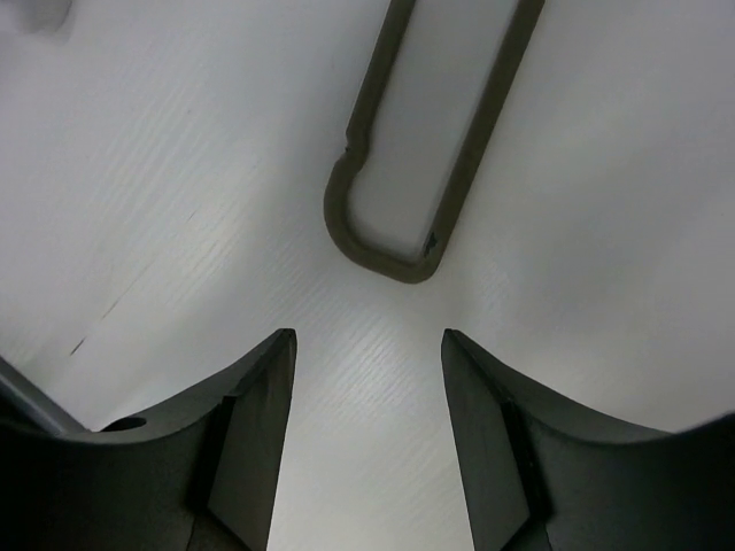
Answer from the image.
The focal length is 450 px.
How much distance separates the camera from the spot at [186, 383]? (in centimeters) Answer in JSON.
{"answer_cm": 27.1}
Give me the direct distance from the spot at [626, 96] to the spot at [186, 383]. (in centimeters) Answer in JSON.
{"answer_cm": 28.7}
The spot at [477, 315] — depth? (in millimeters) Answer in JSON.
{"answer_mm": 246}
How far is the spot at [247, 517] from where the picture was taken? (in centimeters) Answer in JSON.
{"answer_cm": 9.4}
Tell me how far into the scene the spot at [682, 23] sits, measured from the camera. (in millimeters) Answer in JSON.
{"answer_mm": 210}
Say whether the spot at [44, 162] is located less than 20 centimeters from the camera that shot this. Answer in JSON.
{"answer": false}
